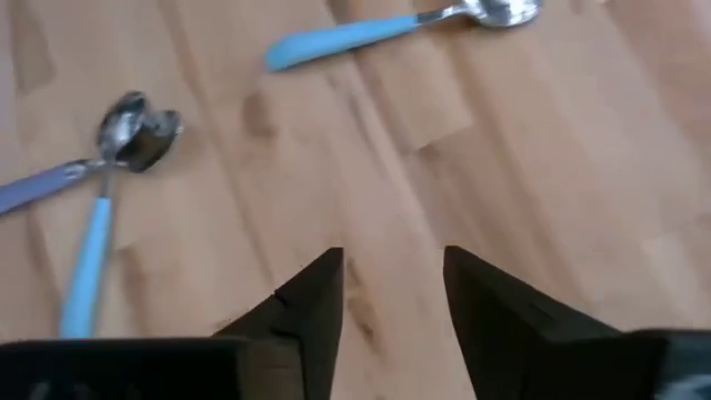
Question: Is it true that the light-blue handle at (84, 285) is anywhere but the right half of the image?
Answer: Yes.

Question: If the purple handle at (33, 188) were shoved to the left across the picture, would it head toward the edge or the middle?
Answer: The edge.

